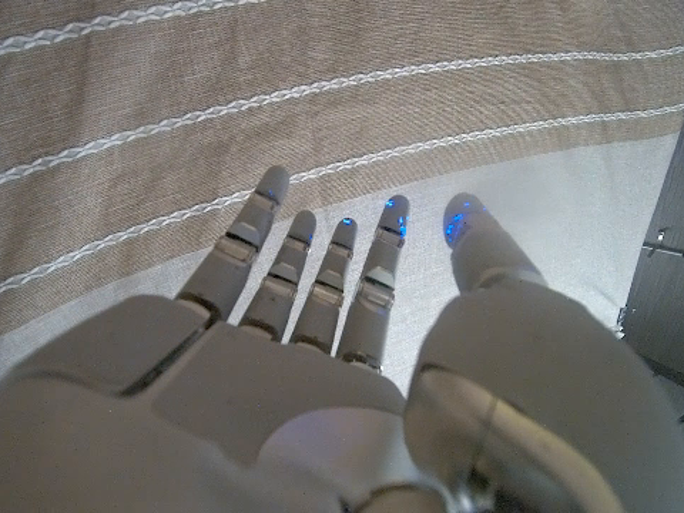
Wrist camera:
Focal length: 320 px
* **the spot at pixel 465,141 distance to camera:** 58.0 cm
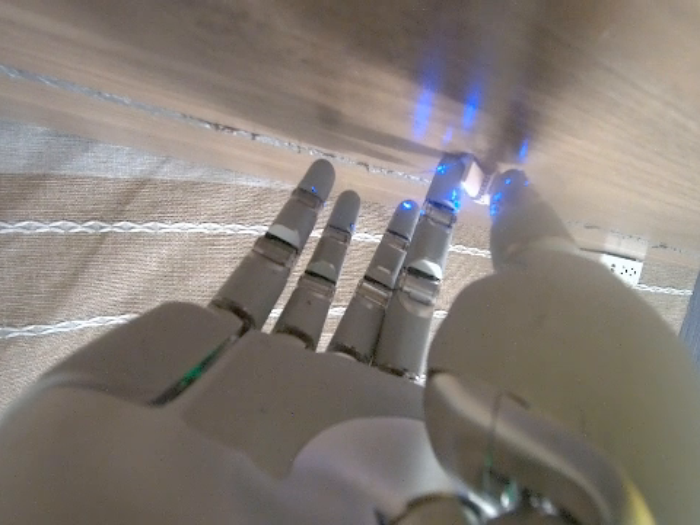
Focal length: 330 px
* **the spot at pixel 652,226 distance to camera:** 21.9 cm
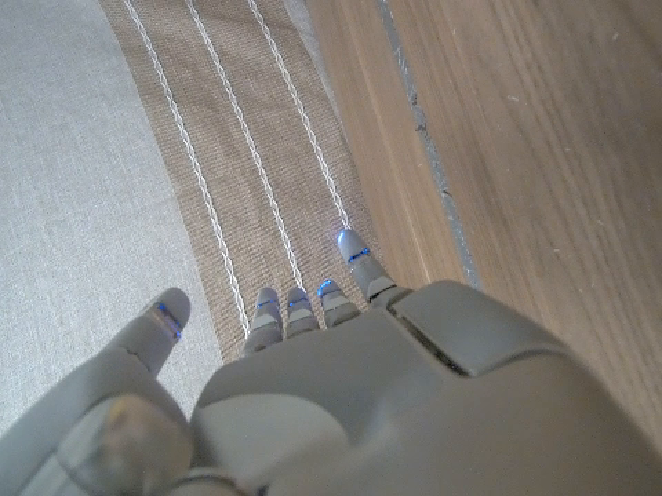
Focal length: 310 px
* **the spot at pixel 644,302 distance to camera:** 15.4 cm
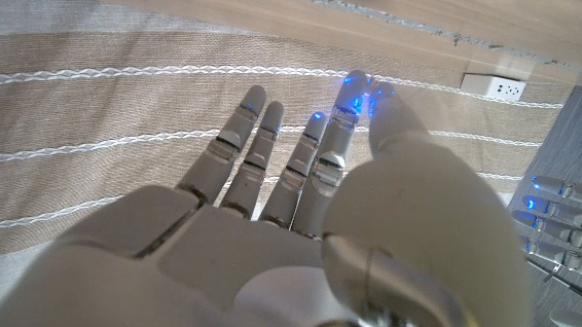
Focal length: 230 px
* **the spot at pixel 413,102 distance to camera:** 57.4 cm
